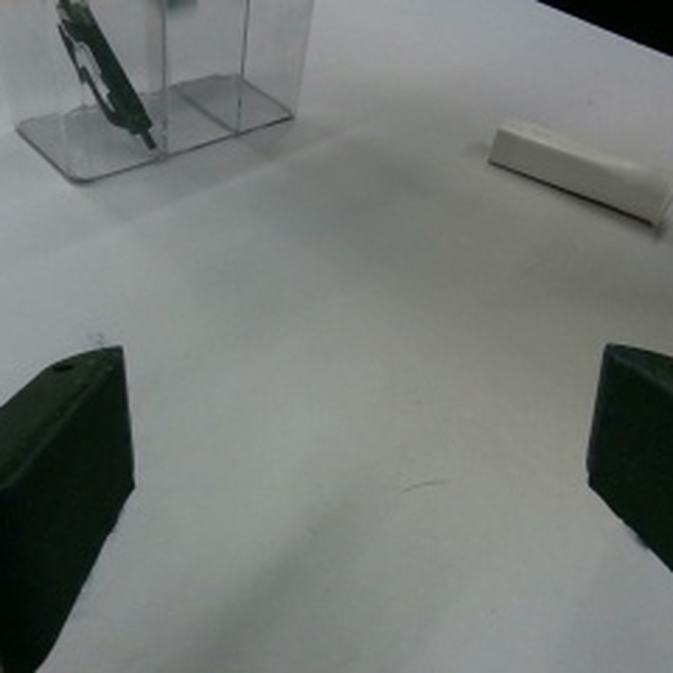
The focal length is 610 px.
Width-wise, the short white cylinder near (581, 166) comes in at 24 millimeters.
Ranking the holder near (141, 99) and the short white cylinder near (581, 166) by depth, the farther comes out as the short white cylinder.
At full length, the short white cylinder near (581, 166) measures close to 87 millimeters.
